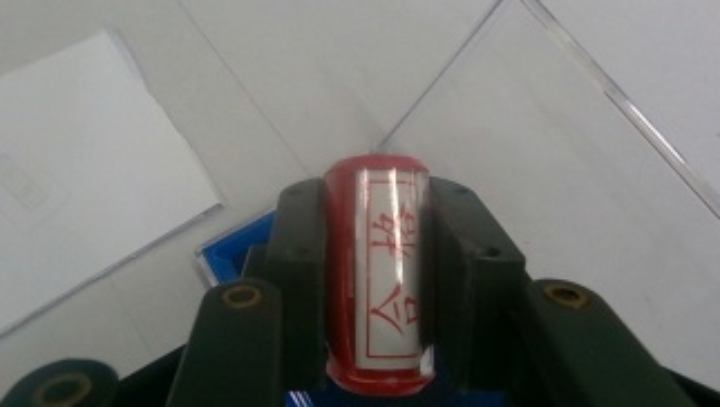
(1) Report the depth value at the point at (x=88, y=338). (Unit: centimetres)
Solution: 17.7 centimeters.
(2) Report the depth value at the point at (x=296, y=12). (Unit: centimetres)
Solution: 24.1 centimeters.
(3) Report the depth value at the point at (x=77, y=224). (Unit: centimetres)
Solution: 18.9 centimeters.
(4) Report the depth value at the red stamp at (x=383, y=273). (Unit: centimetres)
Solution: 8.8 centimeters.
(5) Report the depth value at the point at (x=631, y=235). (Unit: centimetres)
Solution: 22.2 centimeters.
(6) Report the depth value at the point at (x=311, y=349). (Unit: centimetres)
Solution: 7.8 centimeters.
